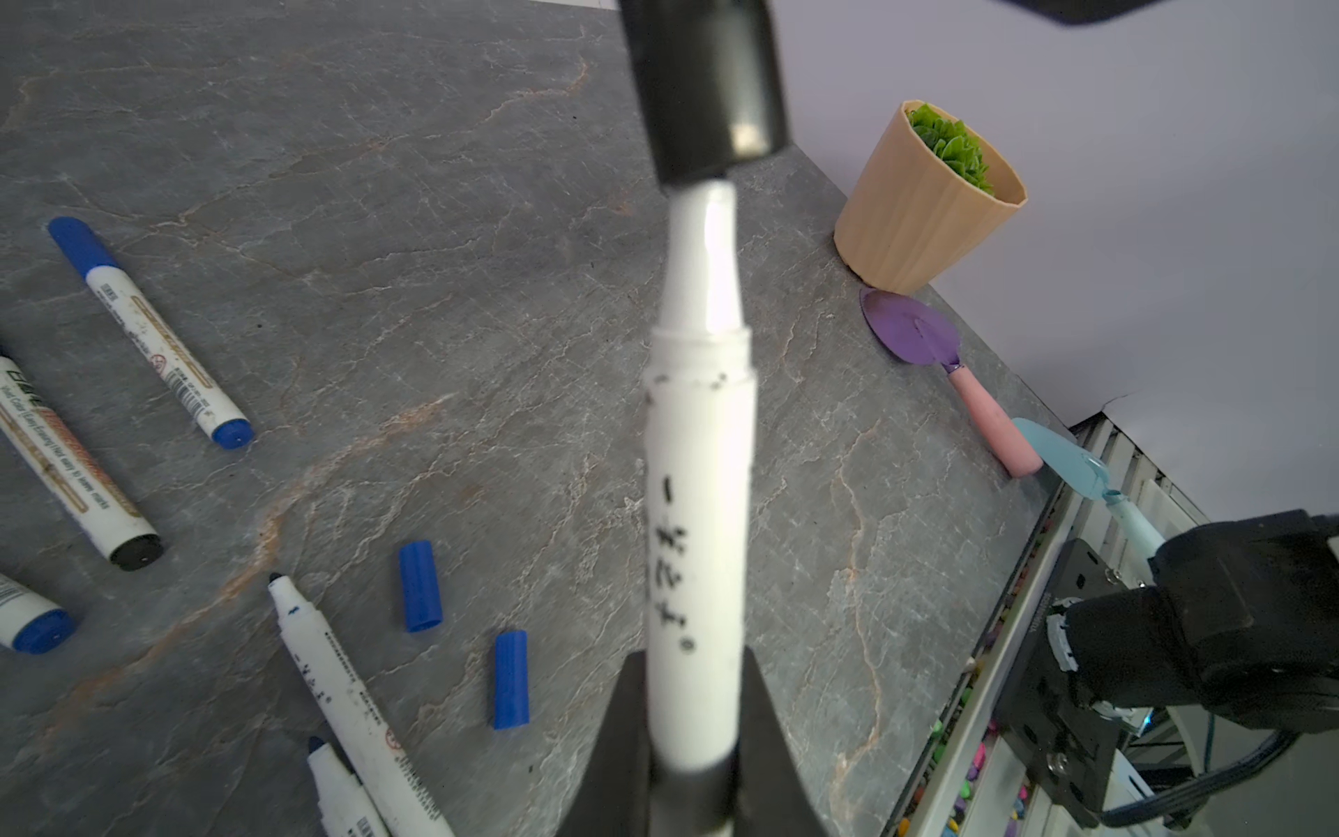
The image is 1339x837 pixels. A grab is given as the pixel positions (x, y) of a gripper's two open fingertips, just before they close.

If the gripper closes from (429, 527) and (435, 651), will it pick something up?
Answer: Yes

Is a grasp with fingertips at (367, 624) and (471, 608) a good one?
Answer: Yes

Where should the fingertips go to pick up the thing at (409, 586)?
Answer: [[370, 602], [465, 576]]

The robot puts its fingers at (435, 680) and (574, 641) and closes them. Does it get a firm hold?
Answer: Yes

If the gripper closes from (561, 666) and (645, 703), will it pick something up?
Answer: No

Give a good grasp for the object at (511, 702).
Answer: [[464, 688], [550, 672]]

